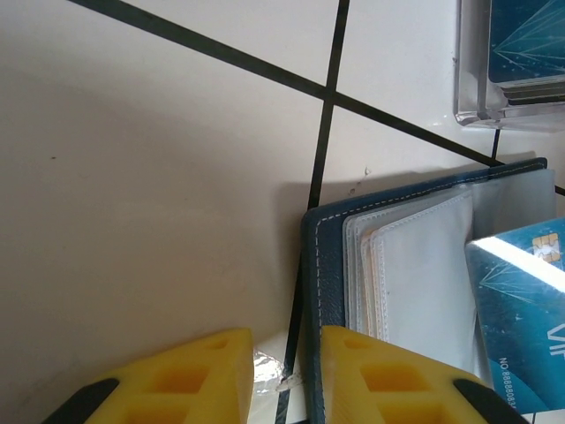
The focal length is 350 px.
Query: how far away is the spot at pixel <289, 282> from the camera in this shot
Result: Roughly 9.9 centimeters.
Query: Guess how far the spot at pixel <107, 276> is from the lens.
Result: Roughly 7.3 centimeters.
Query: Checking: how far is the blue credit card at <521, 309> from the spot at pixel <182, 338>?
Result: Roughly 12.4 centimeters.
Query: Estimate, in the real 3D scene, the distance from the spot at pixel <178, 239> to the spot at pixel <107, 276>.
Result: Roughly 1.7 centimeters.
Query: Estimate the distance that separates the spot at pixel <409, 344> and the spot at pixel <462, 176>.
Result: Roughly 7.0 centimeters.
